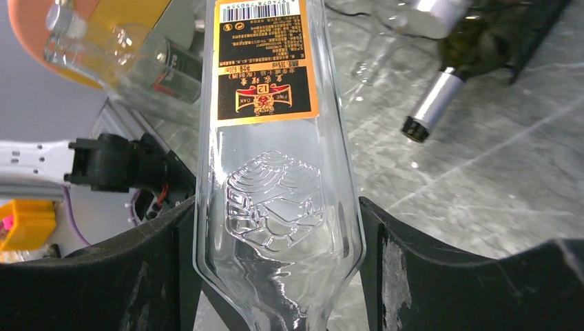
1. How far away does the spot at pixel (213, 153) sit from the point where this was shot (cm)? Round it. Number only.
12
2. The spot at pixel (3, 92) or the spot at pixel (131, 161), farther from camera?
spot at pixel (3, 92)
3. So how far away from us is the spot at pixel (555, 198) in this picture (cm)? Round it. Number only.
28
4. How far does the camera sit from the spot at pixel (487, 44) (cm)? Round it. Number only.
27
